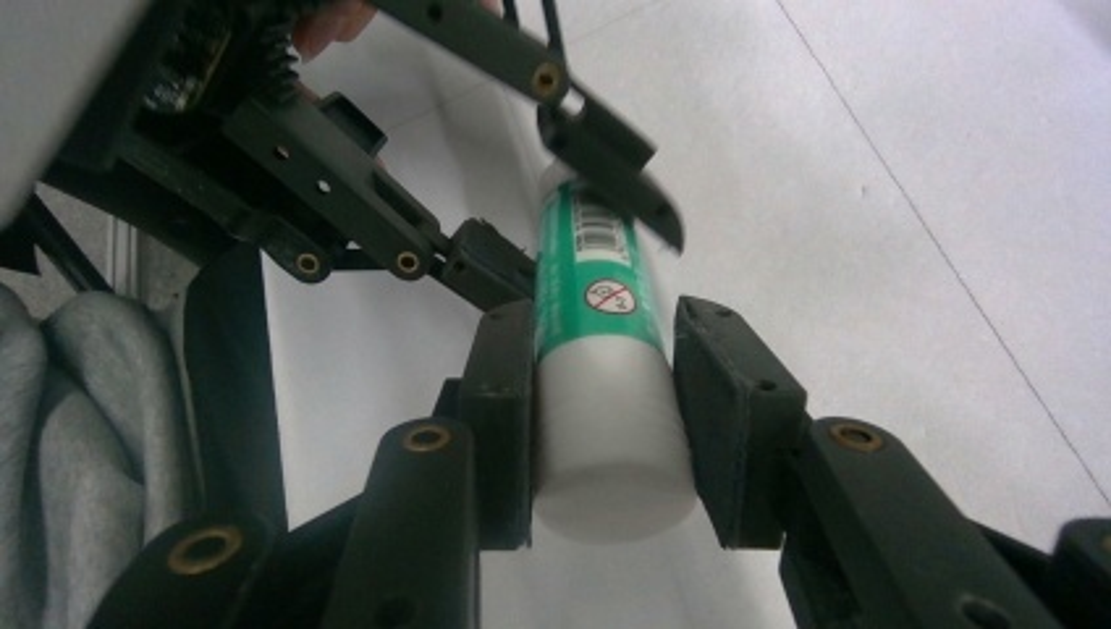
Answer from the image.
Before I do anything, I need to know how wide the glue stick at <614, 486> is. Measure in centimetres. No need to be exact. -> 2 cm
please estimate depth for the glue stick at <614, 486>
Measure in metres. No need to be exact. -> 0.07 m
